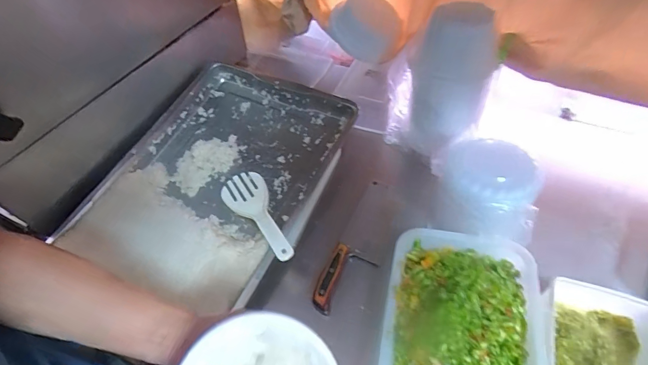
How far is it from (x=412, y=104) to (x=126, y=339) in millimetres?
623

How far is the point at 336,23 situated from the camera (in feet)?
2.633

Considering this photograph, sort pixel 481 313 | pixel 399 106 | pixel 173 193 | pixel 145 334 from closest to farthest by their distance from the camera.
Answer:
1. pixel 145 334
2. pixel 481 313
3. pixel 173 193
4. pixel 399 106

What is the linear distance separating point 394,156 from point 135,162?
548mm

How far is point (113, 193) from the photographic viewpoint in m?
0.715

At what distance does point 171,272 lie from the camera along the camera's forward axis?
0.602 meters

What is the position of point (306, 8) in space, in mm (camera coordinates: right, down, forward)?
(-43, -423, 888)

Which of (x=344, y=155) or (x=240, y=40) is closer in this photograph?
(x=344, y=155)

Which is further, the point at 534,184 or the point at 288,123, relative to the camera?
the point at 288,123

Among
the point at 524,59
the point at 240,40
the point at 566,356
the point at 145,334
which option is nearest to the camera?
the point at 145,334

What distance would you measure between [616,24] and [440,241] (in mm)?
433

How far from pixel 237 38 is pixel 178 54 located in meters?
0.264

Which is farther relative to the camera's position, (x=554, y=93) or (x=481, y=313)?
(x=554, y=93)

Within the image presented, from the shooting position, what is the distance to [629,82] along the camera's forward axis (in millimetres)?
653

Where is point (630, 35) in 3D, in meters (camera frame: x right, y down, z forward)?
(0.487, -0.233, 0.580)

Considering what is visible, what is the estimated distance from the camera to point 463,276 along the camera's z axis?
51.6 cm

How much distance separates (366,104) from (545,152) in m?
0.493

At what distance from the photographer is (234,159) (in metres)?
0.784

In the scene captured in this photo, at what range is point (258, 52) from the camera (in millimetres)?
1097

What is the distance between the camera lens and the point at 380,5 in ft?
2.672

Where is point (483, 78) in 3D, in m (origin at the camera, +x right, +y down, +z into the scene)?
(0.279, -0.182, 0.638)

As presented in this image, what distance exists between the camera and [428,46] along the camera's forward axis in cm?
59.4

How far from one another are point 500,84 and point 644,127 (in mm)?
329
